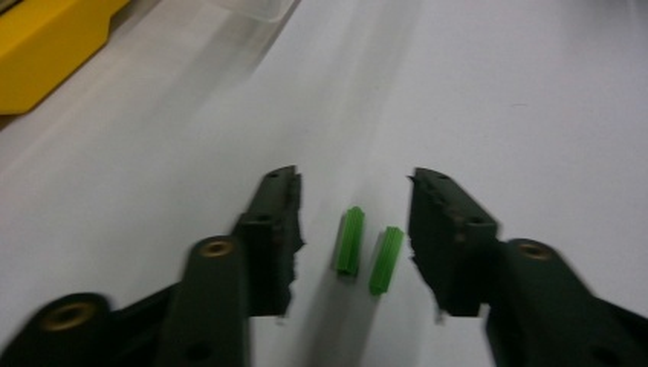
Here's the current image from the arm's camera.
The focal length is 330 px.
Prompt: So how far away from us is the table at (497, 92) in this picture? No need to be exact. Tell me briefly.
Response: Depth: 7 inches.

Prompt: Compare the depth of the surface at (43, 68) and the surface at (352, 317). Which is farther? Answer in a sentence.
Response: The surface at (43, 68), it's more distant.

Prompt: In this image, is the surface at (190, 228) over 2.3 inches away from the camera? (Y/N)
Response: Y

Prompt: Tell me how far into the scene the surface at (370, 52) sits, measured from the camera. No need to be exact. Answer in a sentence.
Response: Its depth is about 7 inches.

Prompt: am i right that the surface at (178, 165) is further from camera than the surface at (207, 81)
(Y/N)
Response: N

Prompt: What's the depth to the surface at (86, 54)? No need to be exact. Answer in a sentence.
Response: It's roughly 6 inches from the lens.

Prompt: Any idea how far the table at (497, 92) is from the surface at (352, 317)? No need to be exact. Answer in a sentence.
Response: I get 5 inches.

